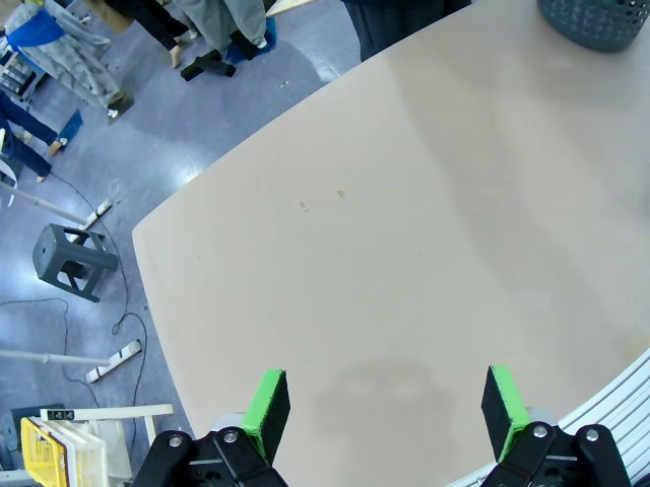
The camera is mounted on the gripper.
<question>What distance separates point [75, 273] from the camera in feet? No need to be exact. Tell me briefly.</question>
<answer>Depth: 6 feet.</answer>
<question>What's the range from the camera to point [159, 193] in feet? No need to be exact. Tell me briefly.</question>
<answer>It's about 6 feet away.</answer>
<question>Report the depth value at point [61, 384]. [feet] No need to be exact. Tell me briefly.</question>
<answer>That's 6 feet.</answer>
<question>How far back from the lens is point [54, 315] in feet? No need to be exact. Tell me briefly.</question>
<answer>Roughly 7 feet from the viewpoint.</answer>
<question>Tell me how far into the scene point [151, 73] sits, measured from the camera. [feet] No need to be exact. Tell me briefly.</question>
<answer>Depth: 7 feet.</answer>
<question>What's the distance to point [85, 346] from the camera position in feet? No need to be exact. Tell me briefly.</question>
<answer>It's about 6 feet away.</answer>
